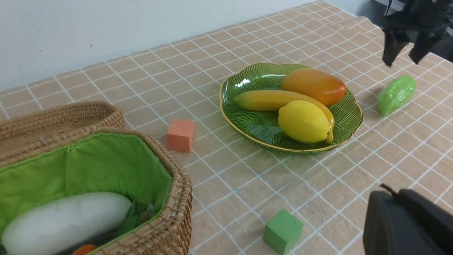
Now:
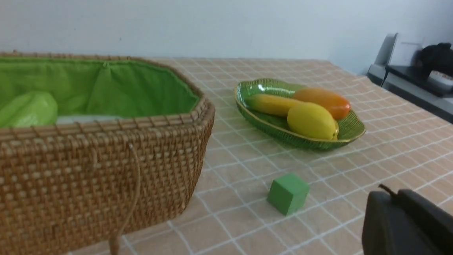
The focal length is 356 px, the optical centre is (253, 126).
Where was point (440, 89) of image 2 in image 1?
[449, 15]
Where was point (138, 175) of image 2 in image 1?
out of view
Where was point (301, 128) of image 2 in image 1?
[293, 136]
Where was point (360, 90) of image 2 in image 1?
[359, 41]
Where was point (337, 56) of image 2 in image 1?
out of view
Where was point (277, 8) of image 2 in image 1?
out of view
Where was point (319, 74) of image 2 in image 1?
[314, 27]
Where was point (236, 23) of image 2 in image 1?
out of view
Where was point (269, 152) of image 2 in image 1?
[263, 168]
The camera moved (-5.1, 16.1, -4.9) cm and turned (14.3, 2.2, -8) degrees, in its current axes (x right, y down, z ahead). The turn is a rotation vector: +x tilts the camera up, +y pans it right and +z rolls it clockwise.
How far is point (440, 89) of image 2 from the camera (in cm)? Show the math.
Same point in image 1: (449, 15)
Lens distortion: small
Corrected for the turn = (449, 15) rotated by (-14.3, -2.2, 8) degrees = (432, 134)
Shift in y = 134 - 89 = 45 px
Pixels from centre = 134 - 126 = 8 px
Depth = (focal length * move down - pixels from centre * move ahead) / shift = (356 * 16.1 - 8 * (-4.9)) / 45 = (5731.6 - (-39.2)) / 45 = 5770.8 / 45 = 128.2 cm
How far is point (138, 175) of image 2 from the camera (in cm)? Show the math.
Same point in image 1: out of view, so can't triangulate
Estimated depth ≈ 31.3 cm
